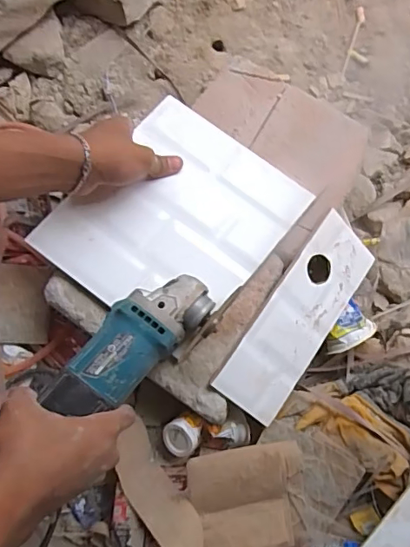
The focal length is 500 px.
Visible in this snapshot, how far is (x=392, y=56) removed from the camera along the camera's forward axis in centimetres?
77.3

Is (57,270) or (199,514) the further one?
(57,270)

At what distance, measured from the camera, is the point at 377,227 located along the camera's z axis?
0.67 meters

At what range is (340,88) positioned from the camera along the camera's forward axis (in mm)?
768

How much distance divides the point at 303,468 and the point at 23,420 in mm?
311

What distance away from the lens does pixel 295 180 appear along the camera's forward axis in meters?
0.60

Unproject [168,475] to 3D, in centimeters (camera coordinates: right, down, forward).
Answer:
(-4.2, 23.6, 56.0)

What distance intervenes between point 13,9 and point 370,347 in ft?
1.97

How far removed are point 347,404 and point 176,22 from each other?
59.4 cm

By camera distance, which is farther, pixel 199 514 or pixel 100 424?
pixel 199 514

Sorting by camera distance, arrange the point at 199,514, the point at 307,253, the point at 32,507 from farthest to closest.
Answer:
1. the point at 307,253
2. the point at 199,514
3. the point at 32,507

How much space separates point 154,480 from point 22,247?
34.4 cm

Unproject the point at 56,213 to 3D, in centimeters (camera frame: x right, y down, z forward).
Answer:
(-16.6, -6.5, 60.0)

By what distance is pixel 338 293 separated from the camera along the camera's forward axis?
1.915 feet

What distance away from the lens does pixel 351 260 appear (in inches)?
23.34

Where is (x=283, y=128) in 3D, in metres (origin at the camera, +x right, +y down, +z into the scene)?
(0.101, -0.178, 0.637)

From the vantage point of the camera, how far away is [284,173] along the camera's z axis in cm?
61.0

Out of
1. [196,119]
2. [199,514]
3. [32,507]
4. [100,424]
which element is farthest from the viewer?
[196,119]

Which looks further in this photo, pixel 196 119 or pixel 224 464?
pixel 196 119

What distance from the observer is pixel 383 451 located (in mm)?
514

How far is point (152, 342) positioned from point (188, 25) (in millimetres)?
529

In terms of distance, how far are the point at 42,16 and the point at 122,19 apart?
102 millimetres

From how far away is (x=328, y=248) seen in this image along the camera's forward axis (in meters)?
0.58
